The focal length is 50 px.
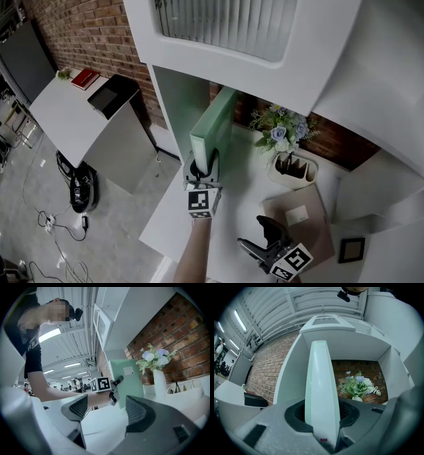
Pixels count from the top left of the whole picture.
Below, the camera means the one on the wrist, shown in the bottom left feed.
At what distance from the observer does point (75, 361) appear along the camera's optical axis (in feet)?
9.984

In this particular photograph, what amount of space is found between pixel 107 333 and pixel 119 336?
10.5 cm

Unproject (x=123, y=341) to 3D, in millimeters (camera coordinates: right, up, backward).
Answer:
(150, 266, -388)

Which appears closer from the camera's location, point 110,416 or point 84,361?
point 110,416

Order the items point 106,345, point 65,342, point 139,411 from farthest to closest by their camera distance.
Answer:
point 65,342 → point 106,345 → point 139,411

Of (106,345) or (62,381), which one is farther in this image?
(62,381)

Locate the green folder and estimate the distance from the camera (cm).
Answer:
(127,380), 31.2 cm

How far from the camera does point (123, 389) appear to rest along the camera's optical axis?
0.972ft

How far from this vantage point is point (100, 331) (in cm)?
41.3

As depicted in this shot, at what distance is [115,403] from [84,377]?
3.984 m

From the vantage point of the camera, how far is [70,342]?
5.706 ft

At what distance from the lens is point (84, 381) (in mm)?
3695

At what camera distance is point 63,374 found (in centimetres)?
356.1

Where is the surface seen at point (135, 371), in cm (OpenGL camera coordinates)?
(22.2, -0.4, -33.9)

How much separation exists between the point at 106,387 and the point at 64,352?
3.208 m

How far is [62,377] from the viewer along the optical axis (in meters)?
3.491

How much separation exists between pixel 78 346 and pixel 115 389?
275.4cm

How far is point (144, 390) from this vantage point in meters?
0.362
